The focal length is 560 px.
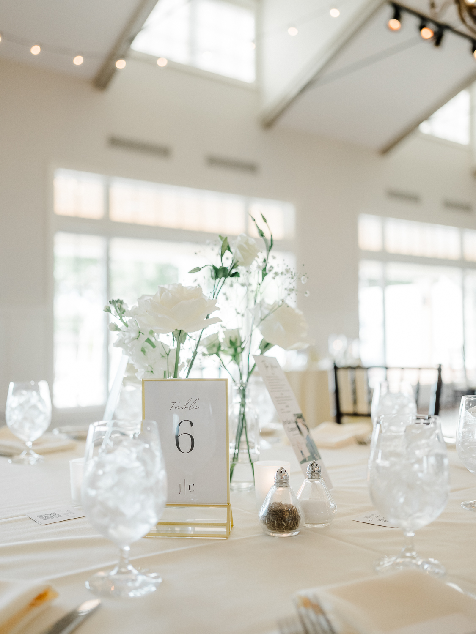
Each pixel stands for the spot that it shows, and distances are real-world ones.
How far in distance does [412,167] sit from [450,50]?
2.43 meters

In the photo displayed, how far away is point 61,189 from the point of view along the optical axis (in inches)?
236

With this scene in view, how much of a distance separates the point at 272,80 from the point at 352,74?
107 cm

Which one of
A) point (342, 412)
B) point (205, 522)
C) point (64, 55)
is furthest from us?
point (64, 55)

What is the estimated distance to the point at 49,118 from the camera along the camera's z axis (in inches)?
225

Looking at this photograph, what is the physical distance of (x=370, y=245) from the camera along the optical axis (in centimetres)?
834

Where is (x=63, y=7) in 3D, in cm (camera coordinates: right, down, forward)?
(-150, -268, 481)

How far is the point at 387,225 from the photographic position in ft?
27.9

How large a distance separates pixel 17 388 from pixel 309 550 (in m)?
0.93

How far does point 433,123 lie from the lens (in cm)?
900

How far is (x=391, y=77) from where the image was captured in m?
6.51

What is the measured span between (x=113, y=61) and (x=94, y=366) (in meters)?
3.15

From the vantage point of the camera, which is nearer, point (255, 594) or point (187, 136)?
point (255, 594)

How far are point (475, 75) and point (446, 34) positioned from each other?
75 centimetres

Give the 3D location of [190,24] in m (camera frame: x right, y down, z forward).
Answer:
(-0.58, -3.55, 6.75)

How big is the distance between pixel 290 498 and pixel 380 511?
221 millimetres

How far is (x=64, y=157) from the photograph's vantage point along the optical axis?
19.0ft

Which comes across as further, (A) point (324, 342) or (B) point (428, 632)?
(A) point (324, 342)

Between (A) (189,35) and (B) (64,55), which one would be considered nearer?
(B) (64,55)

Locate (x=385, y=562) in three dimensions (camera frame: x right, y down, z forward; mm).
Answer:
(191, 318, 720)

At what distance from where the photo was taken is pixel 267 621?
58 centimetres

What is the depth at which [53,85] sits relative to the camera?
5750 mm

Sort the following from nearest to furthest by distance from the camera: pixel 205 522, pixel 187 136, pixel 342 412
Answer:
pixel 205 522 → pixel 342 412 → pixel 187 136
